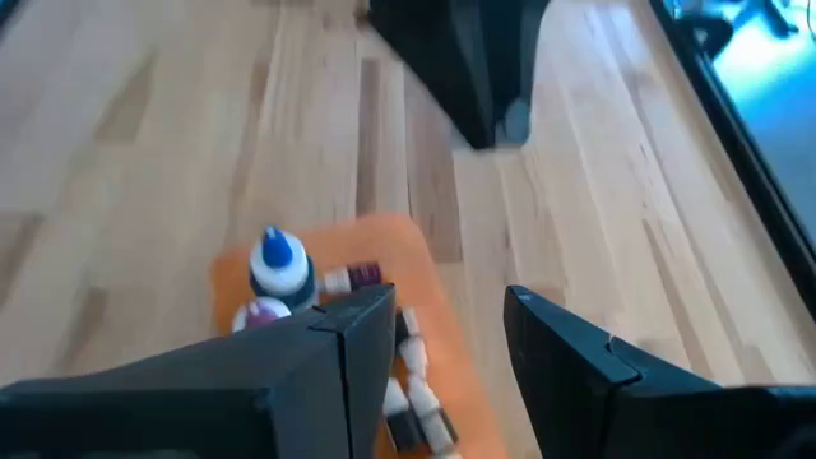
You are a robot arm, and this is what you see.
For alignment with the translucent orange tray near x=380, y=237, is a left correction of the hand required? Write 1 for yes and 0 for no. 1
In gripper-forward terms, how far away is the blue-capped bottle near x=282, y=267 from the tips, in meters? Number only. 0.089
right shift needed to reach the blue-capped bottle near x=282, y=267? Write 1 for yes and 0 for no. 0
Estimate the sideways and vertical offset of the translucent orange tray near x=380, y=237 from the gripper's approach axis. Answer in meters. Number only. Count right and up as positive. [-0.039, -0.067]
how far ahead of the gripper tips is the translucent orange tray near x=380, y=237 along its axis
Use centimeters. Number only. 21.2
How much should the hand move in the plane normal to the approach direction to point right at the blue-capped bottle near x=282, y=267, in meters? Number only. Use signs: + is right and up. [-0.077, -0.033]
